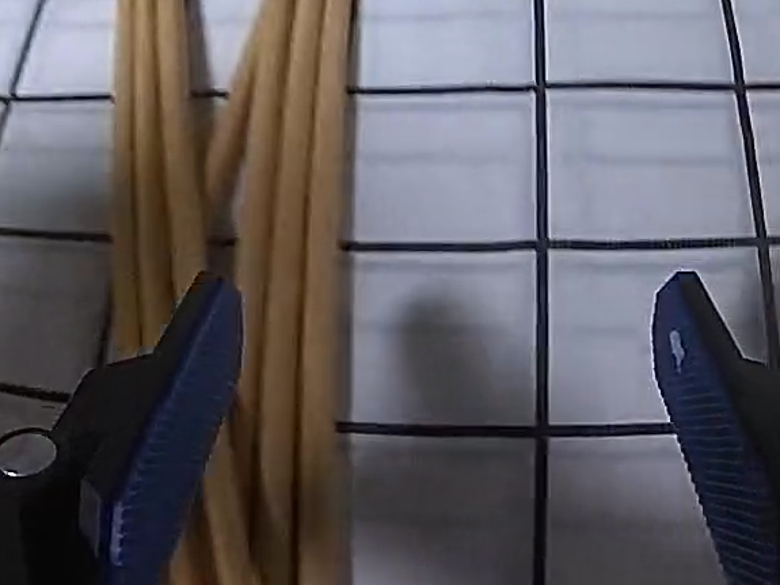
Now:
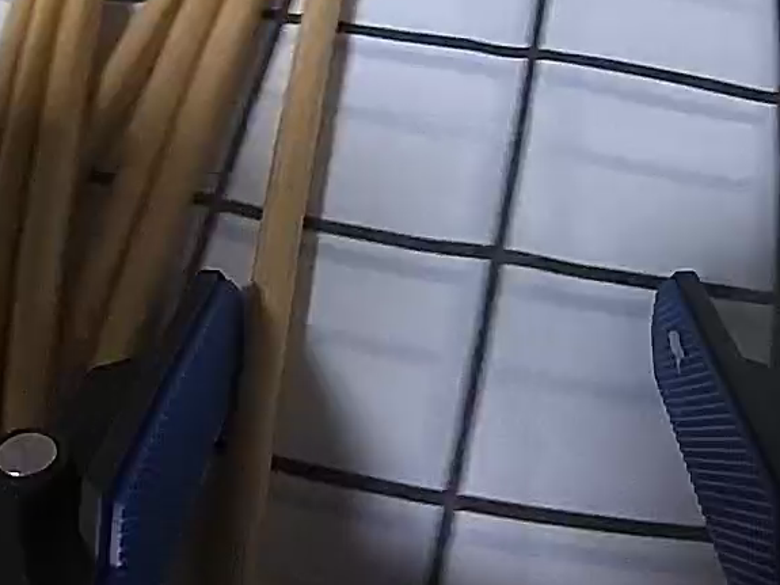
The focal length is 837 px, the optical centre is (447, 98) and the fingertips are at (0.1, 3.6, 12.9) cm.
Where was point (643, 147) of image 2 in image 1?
[634, 144]
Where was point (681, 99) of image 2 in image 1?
[656, 101]
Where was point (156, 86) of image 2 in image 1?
[254, 163]
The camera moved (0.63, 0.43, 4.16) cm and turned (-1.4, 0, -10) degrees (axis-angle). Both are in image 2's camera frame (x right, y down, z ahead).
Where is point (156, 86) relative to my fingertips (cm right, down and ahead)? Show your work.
In image 1: (254, 163)
Lens distortion: small
With the camera's turn undone = (254, 163) rotated by (1.4, 0, 10) degrees = (248, 108)
Disparity in x = 248 - 156 = 92 px
Pixels from centre = 248 - 447 = -199 px
Depth = (focal length × move right - pixels from centre × move ahead) / disparity = (837 × 0.63 - (-199) × 4.16) / 92 = (527.31 - (-827.84)) / 92 = 1355.15 / 92 = 14.7 cm
Right of the camera ≈ -5.4 cm
Down from the camera ≈ -0.2 cm
Offset = (right, down, depth) - fingertips = (-5.4, -0.2, 14.7) - (0.1, 3.6, 12.9) = (-5.5, -3.8, 1.8) cm
Between the fingers? no
